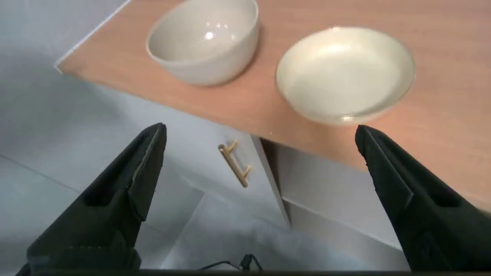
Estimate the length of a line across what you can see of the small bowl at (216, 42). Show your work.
Actual size ≈ 14.6 cm
Edges: (146, 42), (257, 42)
Apparent size = 257 − 146 = 111 px
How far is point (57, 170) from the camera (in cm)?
57.6
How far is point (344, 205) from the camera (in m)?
0.513
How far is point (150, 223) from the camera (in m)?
0.900
